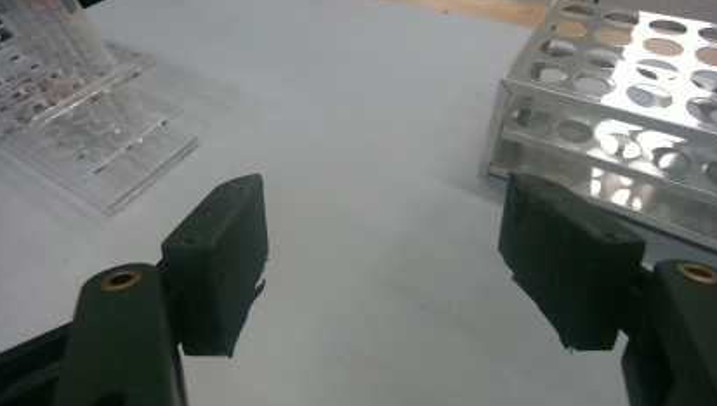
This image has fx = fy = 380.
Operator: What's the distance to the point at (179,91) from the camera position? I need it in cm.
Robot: It's roughly 33.2 cm from the lens.
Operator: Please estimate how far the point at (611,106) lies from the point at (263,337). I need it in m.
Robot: Just about 0.196 m.
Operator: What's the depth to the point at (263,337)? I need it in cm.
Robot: That's 18.7 cm.
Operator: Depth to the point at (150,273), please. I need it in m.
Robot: Looks like 0.068 m.
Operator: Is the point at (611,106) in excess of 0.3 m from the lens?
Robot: No
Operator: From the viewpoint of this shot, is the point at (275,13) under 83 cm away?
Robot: Yes
